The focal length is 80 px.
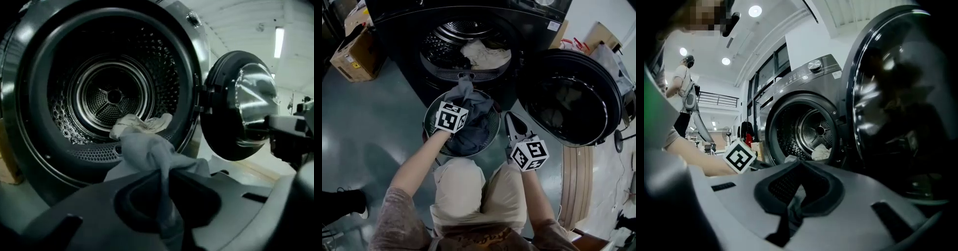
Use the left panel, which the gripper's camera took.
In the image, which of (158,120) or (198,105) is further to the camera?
(158,120)

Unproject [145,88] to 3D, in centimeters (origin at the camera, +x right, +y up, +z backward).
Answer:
(-9.3, 28.3, -61.5)

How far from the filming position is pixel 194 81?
0.238 metres

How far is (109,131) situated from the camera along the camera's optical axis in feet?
1.787

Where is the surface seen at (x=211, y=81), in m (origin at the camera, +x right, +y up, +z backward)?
(0.164, 0.138, -0.210)

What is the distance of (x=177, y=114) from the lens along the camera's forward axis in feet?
0.973

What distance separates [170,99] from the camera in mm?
494

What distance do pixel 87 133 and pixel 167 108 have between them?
53.4 centimetres

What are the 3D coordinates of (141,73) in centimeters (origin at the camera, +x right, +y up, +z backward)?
(-11.6, 38.2, -56.4)

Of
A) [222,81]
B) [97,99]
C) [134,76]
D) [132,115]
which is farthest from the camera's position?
[134,76]

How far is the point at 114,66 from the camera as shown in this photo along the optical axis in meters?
0.478

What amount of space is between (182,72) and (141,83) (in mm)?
439

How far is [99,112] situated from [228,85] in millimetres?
675

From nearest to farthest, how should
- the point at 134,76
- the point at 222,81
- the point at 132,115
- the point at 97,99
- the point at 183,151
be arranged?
the point at 222,81
the point at 183,151
the point at 132,115
the point at 97,99
the point at 134,76

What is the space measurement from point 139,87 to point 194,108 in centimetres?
49.3

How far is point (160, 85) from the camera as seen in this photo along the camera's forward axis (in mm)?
551

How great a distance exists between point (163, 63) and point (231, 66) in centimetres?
34.8

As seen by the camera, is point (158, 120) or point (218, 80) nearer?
point (218, 80)

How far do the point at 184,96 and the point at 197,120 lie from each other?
98 mm

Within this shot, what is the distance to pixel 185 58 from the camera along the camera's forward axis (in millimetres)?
202

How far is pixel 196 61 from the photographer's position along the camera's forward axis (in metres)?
0.217

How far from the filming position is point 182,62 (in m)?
0.209
